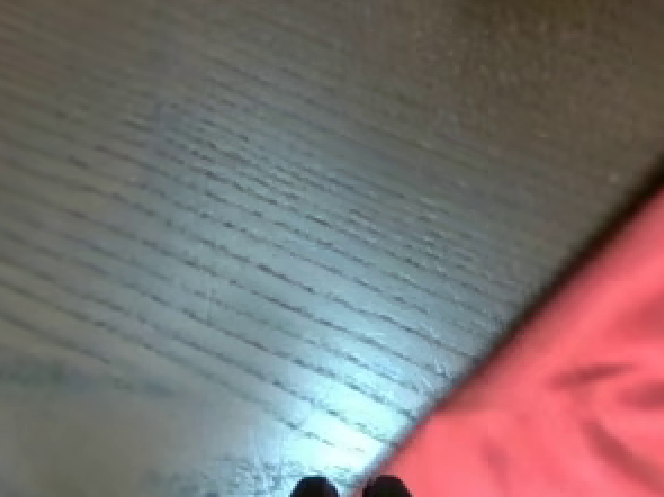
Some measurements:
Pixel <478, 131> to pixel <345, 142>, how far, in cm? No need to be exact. 3 centimeters.
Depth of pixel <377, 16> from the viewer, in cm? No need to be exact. 17 centimeters.
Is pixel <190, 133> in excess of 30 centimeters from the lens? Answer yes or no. No.
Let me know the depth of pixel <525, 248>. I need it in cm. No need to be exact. 18 centimeters.
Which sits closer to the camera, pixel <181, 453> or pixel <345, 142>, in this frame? Pixel <345, 142>.
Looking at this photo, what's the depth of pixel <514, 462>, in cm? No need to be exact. 20 centimeters.
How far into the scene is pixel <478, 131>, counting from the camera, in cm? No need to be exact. 17 centimeters.
